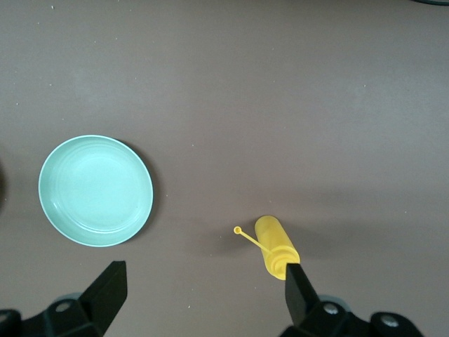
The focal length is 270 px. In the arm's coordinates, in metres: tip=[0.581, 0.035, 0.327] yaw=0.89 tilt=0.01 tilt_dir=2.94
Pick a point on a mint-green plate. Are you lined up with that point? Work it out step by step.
Mint-green plate: pixel (95, 186)
Spot straight below the gripper: (219, 183)
Offset right in the picture ≈ -0.222 m
Offset up in the picture ≈ -0.004 m
Picture right, in the arm's axes = (cos(yaw), sin(yaw)) = (cos(0.89), sin(0.89)) = (0.629, 0.777)
Picture up, in the arm's axes = (-sin(yaw), cos(yaw)) = (-0.777, 0.629)
Move = offset right × picture right + offset up × picture up = -0.222 × (0.629, 0.777) + (-0.004) × (-0.777, 0.629) = (-0.137, -0.175) m
New position = tip + move = (0.581, 0.035) + (-0.137, -0.175) = (0.444, -0.140) m
Distance to move = √((-0.137)² + (-0.175)²) = 0.222 m
Lined up (within 0.02 m)? 0.222 ≥ 0.02, so no
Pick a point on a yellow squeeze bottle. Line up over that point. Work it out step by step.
Yellow squeeze bottle: pixel (275, 243)
Spot straight below the gripper: (219, 183)
Offset right in the picture ≈ 0.079 m
Offset up in the picture ≈ -0.064 m
Picture right, in the arm's axes = (cos(yaw), sin(yaw)) = (cos(0.89), sin(0.89)) = (0.629, 0.777)
Picture up, in the arm's axes = (-sin(yaw), cos(yaw)) = (-0.777, 0.629)
Move = offset right × picture right + offset up × picture up = 0.079 × (0.629, 0.777) + (-0.064) × (-0.777, 0.629) = (0.099, 0.021) m
New position = tip + move = (0.581, 0.035) + (0.099, 0.021) = (0.680, 0.056) m
Distance to move = √(0.099² + 0.021²) = 0.101 m
Lined up to begin with (within 0.02 m)? 0.101 ≥ 0.02, so no
